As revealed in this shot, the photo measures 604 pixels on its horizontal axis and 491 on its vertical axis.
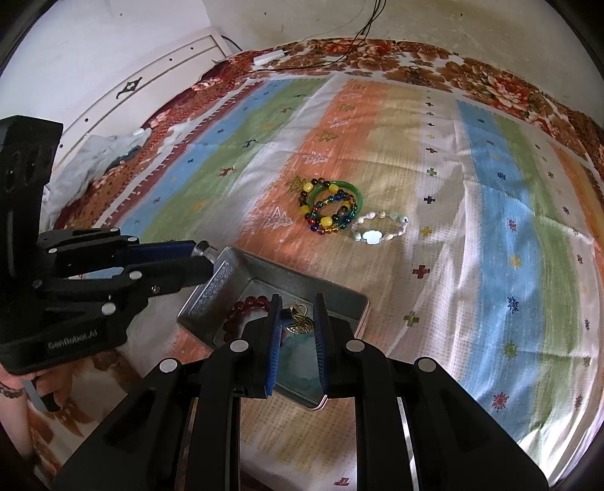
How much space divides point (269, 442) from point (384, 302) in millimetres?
181

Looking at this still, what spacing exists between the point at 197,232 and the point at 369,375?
310mm

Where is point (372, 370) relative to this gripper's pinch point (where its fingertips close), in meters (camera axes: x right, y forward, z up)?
(0.022, -0.064, -0.003)

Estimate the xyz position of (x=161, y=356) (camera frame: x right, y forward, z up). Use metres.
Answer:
(-0.167, 0.218, -0.130)

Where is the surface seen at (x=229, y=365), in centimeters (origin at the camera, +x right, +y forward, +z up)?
(-2.4, 6.7, -3.9)

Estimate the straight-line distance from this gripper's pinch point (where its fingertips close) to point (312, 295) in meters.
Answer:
0.081

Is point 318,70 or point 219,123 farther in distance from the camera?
point 318,70

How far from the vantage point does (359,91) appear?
49.2cm

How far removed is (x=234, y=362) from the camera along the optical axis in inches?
2.71

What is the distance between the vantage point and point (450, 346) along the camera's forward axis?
0.176m

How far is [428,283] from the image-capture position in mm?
220

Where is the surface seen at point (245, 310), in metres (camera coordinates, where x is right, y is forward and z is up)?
(-0.060, 0.240, -0.068)

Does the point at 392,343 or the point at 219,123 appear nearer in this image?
the point at 392,343

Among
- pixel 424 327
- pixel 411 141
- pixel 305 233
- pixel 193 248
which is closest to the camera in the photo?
pixel 193 248

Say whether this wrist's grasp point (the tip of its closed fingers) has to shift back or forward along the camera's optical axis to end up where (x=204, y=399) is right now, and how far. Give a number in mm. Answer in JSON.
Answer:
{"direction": "back", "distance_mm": 78}

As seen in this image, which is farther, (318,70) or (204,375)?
(318,70)

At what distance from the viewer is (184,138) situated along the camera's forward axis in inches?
20.62

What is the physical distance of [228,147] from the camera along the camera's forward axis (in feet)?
1.415

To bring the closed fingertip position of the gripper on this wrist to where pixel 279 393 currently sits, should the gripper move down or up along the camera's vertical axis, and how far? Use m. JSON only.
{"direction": "down", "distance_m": 0.060}

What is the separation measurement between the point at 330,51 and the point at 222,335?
3.394 ft

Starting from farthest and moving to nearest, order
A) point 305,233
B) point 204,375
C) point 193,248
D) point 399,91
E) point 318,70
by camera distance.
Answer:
1. point 318,70
2. point 399,91
3. point 305,233
4. point 193,248
5. point 204,375

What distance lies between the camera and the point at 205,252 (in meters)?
0.146

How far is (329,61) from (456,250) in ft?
2.700

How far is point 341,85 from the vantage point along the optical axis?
1.739 feet

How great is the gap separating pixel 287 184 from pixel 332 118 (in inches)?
8.60

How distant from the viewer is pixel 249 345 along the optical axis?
0.249 ft

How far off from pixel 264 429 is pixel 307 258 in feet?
0.627
